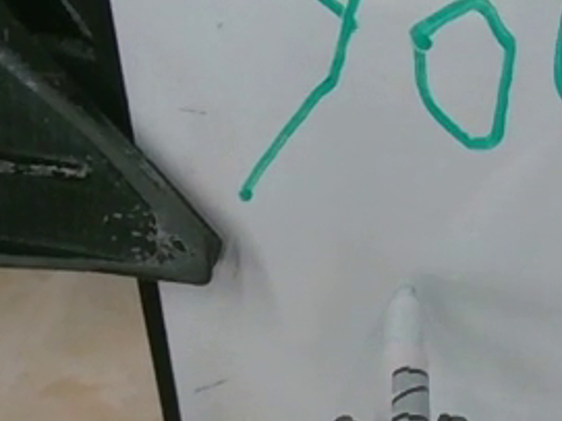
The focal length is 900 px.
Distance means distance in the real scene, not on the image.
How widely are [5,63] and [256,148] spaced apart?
55mm

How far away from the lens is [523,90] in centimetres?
17.6

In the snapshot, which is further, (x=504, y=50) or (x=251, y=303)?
(x=251, y=303)

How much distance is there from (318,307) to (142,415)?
0.11m

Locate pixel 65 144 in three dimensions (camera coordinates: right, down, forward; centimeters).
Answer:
(-4.7, -1.4, 21.7)

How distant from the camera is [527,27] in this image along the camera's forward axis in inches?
6.73

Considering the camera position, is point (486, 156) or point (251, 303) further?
point (251, 303)

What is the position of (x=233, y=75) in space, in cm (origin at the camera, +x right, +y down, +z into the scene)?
(-0.9, -2.9, 20.6)

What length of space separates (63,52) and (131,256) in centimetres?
5.0

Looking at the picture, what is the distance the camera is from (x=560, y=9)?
0.17 metres

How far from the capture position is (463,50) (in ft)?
0.59

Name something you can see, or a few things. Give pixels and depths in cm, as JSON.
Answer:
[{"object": "white marker", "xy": [403, 370], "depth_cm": 16.5}]

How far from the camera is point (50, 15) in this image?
0.23 meters

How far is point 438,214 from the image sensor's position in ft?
0.65

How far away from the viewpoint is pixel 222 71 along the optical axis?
20.7 cm

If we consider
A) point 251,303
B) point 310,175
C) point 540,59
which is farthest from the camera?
point 251,303

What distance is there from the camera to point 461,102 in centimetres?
18.3
